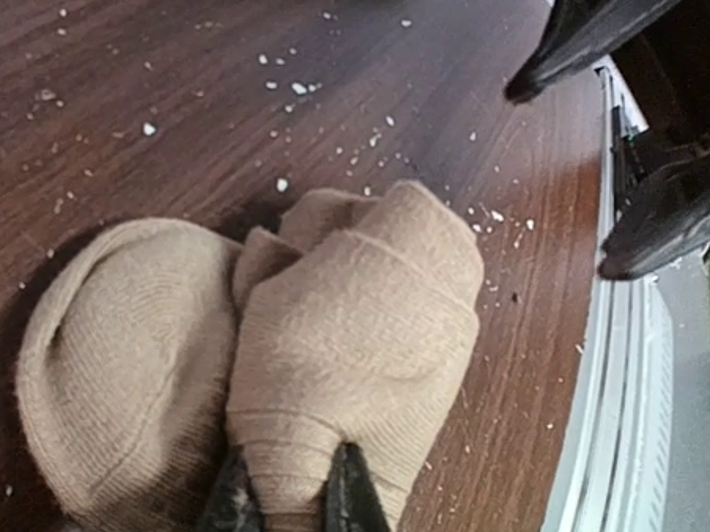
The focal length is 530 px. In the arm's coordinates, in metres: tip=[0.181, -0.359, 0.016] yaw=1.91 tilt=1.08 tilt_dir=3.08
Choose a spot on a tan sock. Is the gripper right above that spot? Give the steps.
Tan sock: at (358, 339)
Where the gripper would land: (291, 468)
Offset right in the image: about 0.003 m
Offset up in the image: about 0.024 m
Image right, in the arm's axes = (cos(yaw), sin(yaw)) = (cos(1.91), sin(1.91)) = (-0.333, 0.943)
Image up, in the arm's axes = (-sin(yaw), cos(yaw)) = (-0.943, -0.333)
Move = offset right * image right + offset up * image up = 0.003 * (-0.333, 0.943) + 0.024 * (-0.943, -0.333) = (-0.024, -0.005) m
Target = tip + move = (0.181, -0.359) + (-0.024, -0.005) = (0.157, -0.364) m
Distance to move = sqrt((-0.024)^2 + (-0.005)^2) = 0.025 m
Lined up (within 0.02 m)? 0.025 >= 0.02, so no
